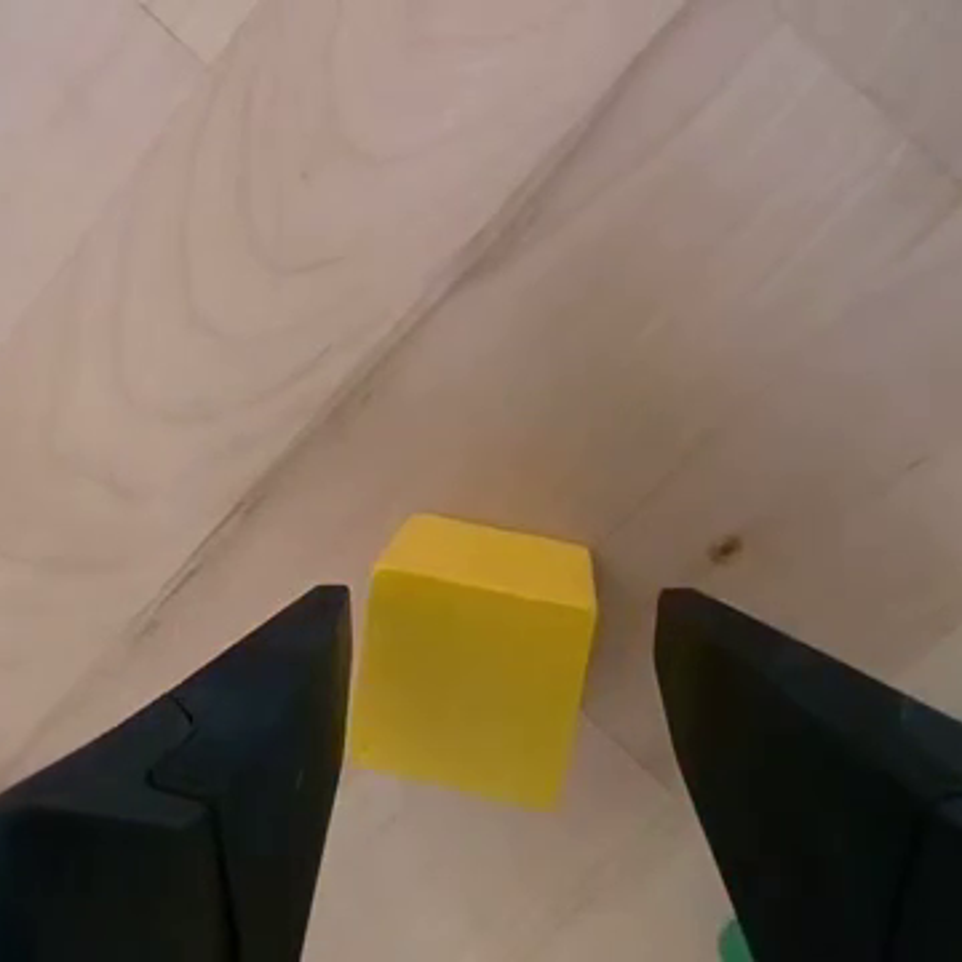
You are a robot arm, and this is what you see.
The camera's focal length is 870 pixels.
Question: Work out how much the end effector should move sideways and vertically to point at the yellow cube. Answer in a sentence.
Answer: The in-plane displacement between the gripper axis and the yellow cube amounts to 0.3 centimetres to the left and 0.1 centimetres down.

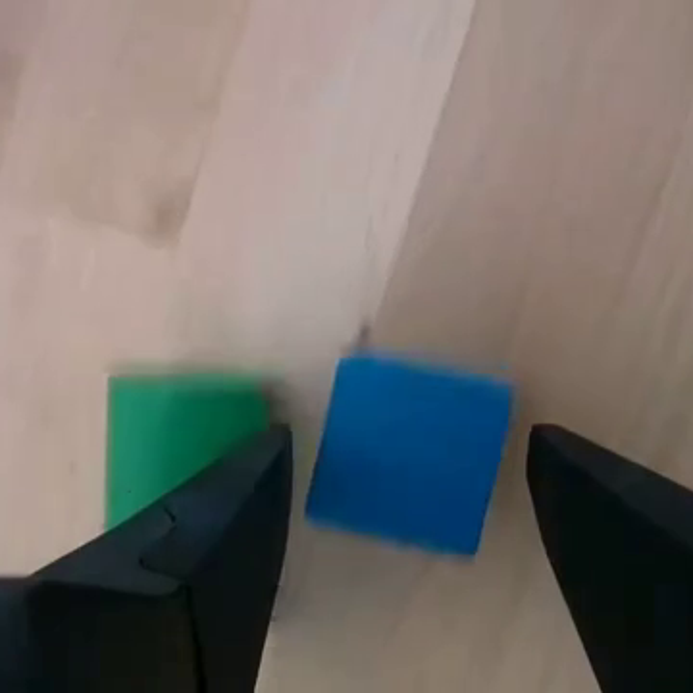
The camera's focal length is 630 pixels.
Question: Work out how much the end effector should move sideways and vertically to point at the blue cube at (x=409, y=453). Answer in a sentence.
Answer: The in-plane displacement between the gripper axis and the blue cube at (x=409, y=453) amounts to 0.1 centimetres to the left and 0.6 centimetres up.

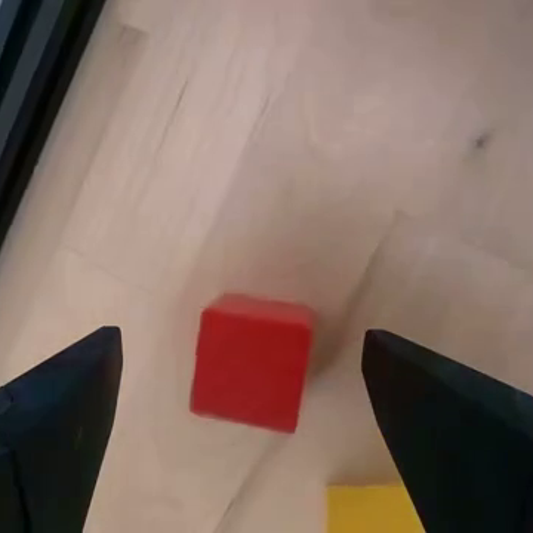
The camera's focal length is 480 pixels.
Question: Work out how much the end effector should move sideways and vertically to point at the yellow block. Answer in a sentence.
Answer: The in-plane displacement between the gripper axis and the yellow block amounts to 4.0 centimetres to the right and 5.8 centimetres down.

